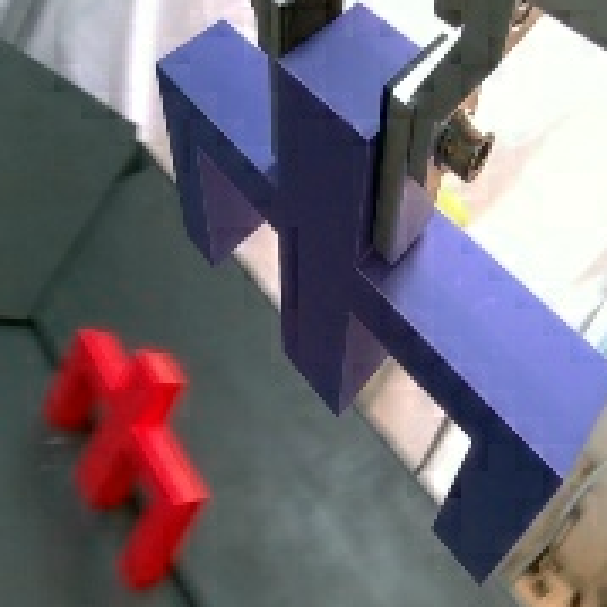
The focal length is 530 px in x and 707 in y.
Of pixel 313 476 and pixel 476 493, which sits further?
pixel 313 476

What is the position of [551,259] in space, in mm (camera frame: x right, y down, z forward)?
(247, -33, 521)

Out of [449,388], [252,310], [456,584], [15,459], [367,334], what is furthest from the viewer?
[252,310]

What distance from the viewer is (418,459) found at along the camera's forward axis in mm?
573

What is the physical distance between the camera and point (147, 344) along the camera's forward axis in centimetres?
53.7

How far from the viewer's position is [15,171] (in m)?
0.523

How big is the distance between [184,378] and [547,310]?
0.427 meters

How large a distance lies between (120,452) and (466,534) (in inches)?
12.86

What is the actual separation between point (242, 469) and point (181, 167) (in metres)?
0.318

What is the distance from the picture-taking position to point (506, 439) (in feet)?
0.413

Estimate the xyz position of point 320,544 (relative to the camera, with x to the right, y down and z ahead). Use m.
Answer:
(0.015, 0.153, 0.454)

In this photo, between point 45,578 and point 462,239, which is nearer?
point 462,239

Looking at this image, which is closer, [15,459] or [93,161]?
[15,459]

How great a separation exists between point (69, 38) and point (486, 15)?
2.829ft

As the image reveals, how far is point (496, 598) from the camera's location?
44.4cm

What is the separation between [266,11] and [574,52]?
19.99 inches

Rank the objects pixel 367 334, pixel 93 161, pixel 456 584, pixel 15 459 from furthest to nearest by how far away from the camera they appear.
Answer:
pixel 93 161
pixel 456 584
pixel 15 459
pixel 367 334

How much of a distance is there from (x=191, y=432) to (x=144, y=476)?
0.093 meters

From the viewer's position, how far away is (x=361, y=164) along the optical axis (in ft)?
0.397

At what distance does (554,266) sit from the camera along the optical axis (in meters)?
0.519

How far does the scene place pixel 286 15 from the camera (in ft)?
0.409

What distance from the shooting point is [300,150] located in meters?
0.136

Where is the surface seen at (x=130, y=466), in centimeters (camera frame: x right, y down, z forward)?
(-14.0, 9.9, 43.5)
